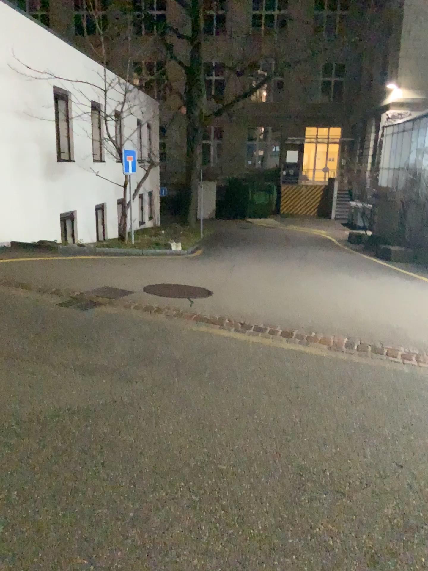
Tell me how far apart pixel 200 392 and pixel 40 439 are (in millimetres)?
1213

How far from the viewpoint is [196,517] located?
2.30 meters

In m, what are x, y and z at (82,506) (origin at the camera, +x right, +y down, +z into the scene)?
(-0.64, 1.11, 2.31)

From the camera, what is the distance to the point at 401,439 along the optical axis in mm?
3107

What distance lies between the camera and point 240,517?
2322 millimetres

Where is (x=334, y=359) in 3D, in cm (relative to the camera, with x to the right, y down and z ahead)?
(113, 74, 442)

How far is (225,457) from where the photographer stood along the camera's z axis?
280 cm

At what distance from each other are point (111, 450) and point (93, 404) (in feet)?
1.96

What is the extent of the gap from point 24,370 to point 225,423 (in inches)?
66.9

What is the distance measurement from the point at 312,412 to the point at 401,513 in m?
1.02

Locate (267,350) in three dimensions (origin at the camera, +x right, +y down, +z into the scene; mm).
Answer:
(524, 683, 4566)

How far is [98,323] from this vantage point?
16.4 feet

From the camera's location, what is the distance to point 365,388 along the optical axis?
12.6 ft

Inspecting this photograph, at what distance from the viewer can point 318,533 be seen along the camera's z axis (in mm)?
2260

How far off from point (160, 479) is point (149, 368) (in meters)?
1.50

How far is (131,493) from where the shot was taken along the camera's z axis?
7.97ft

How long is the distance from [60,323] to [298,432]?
284 centimetres

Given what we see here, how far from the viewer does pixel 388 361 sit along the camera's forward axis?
4410mm
